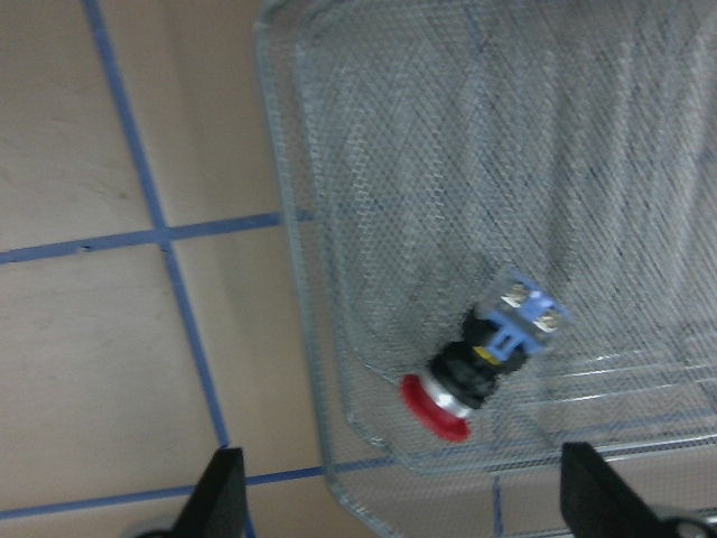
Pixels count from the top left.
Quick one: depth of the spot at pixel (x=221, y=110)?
13.7 inches
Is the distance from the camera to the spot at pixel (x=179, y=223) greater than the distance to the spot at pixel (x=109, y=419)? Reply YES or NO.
NO
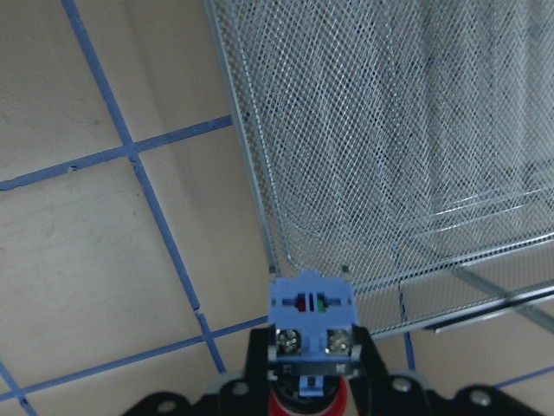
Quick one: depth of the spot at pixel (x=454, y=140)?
15.6 inches
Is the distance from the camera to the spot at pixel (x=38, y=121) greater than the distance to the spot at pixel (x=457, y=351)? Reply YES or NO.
NO
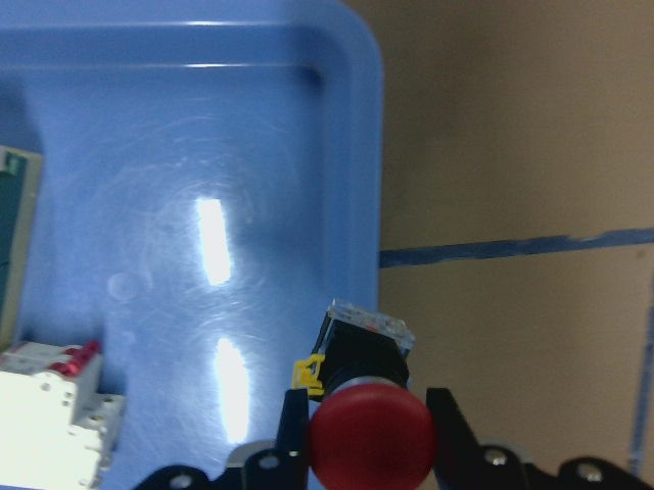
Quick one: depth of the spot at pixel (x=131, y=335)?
10.2 inches
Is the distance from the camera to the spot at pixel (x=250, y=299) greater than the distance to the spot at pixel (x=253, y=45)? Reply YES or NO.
YES
